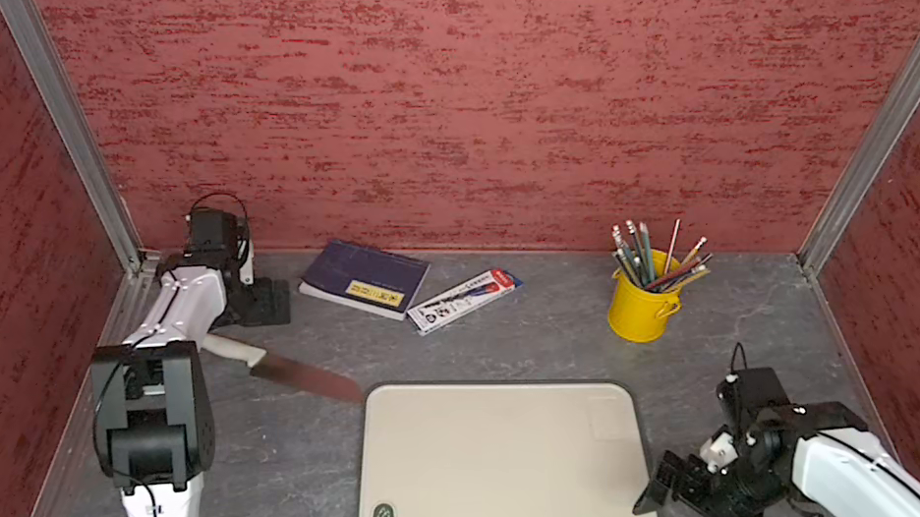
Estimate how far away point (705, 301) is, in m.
1.180
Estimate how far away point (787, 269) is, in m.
1.229
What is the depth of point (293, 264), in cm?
122.0
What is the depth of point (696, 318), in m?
1.154
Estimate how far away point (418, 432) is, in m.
1.009
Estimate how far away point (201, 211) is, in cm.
91.3
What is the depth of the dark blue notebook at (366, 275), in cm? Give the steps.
Endpoints: (315, 257), (418, 293)
True size ≈ 18.9 cm
Apparent size = √((418 - 315)² + (293 - 257)²) = 109 px
Focal length ≈ 710 px
Distance from the camera = focal length · true size / apparent size = 710 · 18.9 / 109 = 123.1 cm
